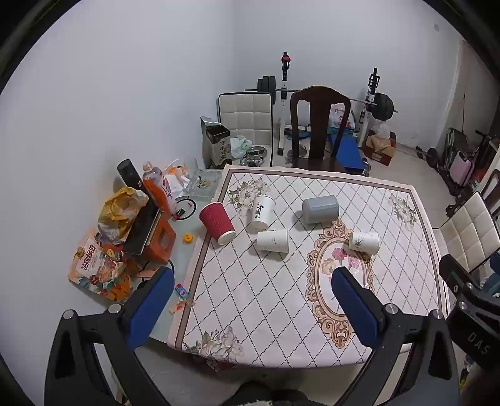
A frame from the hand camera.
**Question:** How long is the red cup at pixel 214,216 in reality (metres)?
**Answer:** That's around 0.127 metres.

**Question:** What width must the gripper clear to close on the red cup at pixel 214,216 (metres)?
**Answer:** Something like 0.073 metres.

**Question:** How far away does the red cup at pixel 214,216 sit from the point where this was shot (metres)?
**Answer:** The red cup at pixel 214,216 sits about 0.555 metres away.

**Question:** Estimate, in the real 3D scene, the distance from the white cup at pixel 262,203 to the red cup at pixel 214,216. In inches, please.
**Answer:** That's roughly 5.9 inches.

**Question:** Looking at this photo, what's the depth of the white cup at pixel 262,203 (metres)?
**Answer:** Close to 0.585 metres.

